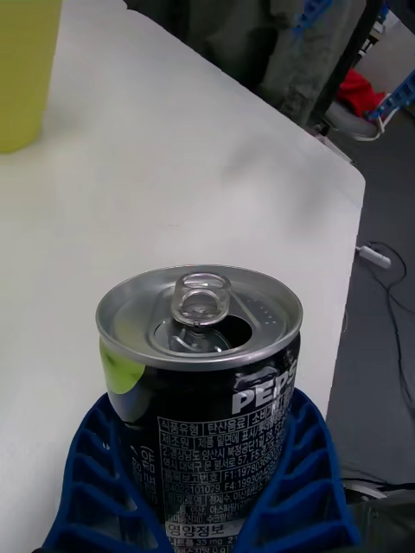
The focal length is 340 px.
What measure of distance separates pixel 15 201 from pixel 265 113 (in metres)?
0.527

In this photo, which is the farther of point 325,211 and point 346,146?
point 346,146

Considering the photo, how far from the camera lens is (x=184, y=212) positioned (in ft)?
1.375

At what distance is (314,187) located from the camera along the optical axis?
1.949 feet

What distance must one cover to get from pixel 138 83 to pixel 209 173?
0.202 m

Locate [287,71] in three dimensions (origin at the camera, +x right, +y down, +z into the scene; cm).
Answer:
(17.5, -44.7, 72.7)

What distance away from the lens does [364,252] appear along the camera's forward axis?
6.700 feet

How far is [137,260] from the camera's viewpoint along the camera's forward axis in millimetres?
350

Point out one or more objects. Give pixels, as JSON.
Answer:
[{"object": "can", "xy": [201, 380]}]

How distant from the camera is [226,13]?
688mm

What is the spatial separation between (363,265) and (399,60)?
124.9cm

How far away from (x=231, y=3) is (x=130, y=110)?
39.4 centimetres

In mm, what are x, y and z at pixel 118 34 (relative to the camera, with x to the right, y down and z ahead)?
(-155, -433, 596)

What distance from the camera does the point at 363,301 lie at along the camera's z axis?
6.048 feet

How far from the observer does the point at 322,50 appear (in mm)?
721

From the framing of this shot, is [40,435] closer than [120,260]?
Yes

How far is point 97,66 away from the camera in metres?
0.512

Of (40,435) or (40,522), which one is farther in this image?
(40,435)
